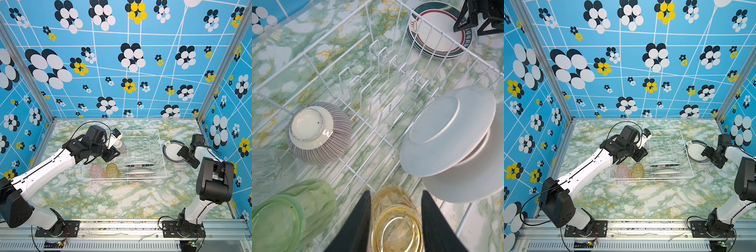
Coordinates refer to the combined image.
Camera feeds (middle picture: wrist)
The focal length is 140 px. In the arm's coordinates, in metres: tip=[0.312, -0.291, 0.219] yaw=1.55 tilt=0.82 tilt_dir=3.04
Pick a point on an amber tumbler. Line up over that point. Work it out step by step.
Amber tumbler: pixel (395, 227)
Where the gripper would land: (384, 181)
Offset right in the picture ≈ 0.011 m
Offset up in the picture ≈ -0.042 m
Picture right, in the arm's axes = (cos(yaw), sin(yaw)) = (cos(1.55), sin(1.55)) = (0.021, 1.000)
Picture up, in the arm's axes = (-sin(yaw), cos(yaw)) = (-1.000, 0.021)
Move = offset right × picture right + offset up × picture up = 0.011 × (0.021, 1.000) + (-0.042) × (-1.000, 0.021) = (0.042, 0.010) m
Target = tip + move = (0.312, -0.291) + (0.042, 0.010) = (0.354, -0.281) m
Length of the move = √(0.042² + 0.010²) = 0.043 m
Lined up already (within 0.02 m)? 0.043 ≥ 0.02, so no
